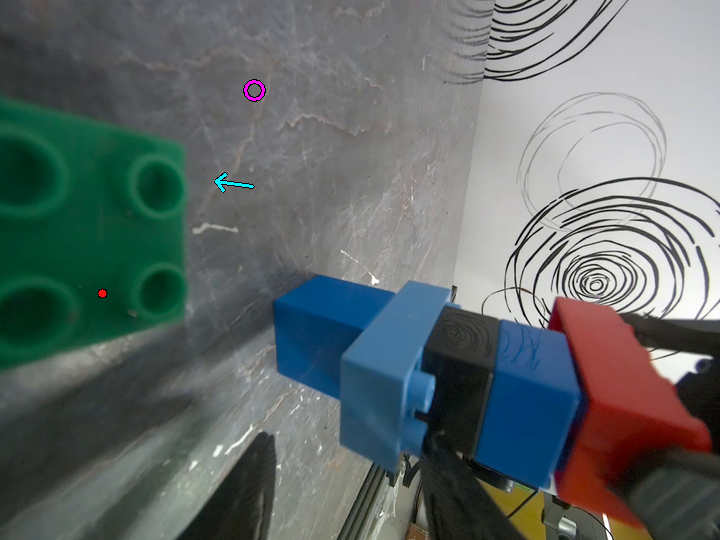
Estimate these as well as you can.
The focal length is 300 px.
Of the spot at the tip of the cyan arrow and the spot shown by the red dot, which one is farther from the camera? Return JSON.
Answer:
{"estimate": "spot at the tip of the cyan arrow"}
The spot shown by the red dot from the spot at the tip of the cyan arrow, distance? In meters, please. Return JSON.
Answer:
{"estimate_m": 0.046}
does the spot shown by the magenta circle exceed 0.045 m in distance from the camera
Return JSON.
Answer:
{"estimate": true}
